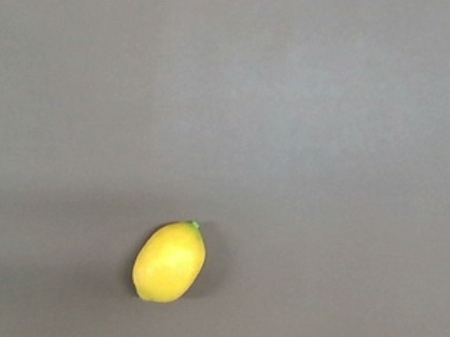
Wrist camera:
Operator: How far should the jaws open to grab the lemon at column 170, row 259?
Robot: About 2.6 inches
